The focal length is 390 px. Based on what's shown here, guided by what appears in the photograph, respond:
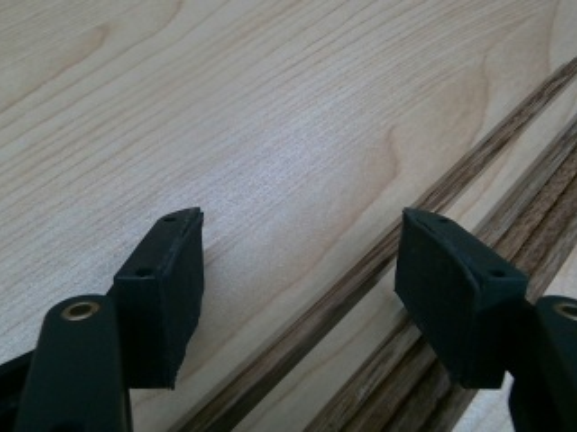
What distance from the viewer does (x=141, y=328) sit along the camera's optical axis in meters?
0.067

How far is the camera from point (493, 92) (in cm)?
14.6

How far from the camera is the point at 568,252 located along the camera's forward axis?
12.4cm

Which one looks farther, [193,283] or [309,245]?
[309,245]

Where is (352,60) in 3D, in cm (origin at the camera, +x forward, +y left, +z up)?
(14.4, -2.3, 5.7)

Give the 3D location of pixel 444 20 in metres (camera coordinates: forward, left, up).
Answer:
(0.159, -0.062, 0.078)

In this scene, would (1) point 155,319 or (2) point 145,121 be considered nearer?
(1) point 155,319

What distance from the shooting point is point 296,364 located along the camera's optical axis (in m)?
0.101

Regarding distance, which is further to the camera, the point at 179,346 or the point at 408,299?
the point at 408,299

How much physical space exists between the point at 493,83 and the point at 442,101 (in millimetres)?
23

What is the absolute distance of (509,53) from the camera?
6.12 inches

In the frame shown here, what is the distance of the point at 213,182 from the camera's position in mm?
118

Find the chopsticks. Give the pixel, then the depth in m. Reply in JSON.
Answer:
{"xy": [458, 180], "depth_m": 0.129}

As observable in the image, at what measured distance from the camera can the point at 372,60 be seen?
14.5 centimetres

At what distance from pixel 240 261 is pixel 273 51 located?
0.080 meters

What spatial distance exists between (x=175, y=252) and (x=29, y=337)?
0.179ft

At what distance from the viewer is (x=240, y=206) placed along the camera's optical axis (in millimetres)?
116
